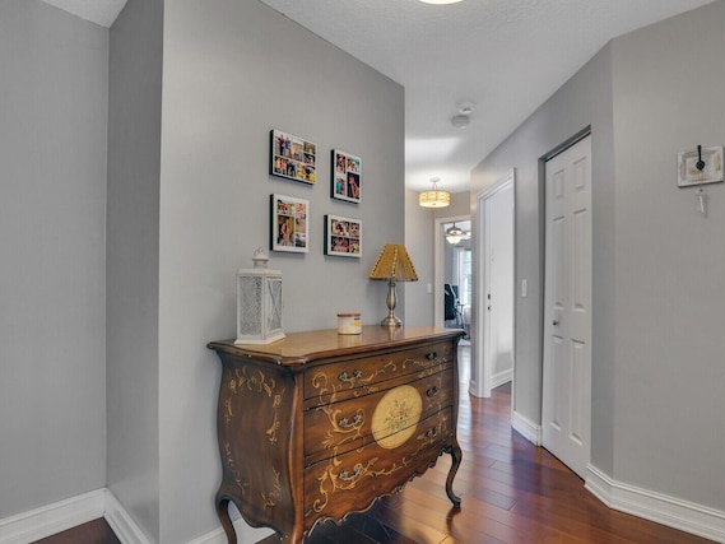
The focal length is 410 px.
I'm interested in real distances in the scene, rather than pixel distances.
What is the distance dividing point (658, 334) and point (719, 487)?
0.70 m

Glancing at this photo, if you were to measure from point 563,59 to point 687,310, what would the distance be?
152cm

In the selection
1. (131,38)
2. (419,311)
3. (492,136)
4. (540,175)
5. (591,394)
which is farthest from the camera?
(419,311)

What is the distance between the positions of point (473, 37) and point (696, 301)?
170 centimetres

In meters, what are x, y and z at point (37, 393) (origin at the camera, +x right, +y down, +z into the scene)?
(-1.47, 0.55, 1.85)

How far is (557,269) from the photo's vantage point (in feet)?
9.40

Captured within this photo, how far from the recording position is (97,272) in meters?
2.02

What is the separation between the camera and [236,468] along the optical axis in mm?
1593

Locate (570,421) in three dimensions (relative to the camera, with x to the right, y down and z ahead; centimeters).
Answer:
(132, 95, 266)

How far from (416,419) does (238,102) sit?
5.33 feet

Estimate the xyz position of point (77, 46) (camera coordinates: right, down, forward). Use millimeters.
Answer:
(-1374, -1085, 1967)

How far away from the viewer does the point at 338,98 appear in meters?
2.27

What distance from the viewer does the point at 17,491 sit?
5.86 ft

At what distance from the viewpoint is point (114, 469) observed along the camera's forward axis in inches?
76.0

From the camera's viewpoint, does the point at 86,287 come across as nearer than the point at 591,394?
Yes

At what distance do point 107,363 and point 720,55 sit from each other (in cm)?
324

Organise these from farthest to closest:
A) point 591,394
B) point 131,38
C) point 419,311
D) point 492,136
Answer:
point 419,311
point 492,136
point 591,394
point 131,38

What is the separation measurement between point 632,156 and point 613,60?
525mm

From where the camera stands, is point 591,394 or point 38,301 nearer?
point 38,301

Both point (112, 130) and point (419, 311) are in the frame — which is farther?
point (419, 311)

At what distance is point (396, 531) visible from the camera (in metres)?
1.89

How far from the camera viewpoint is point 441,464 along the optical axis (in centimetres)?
262

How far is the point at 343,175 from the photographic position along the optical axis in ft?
7.39
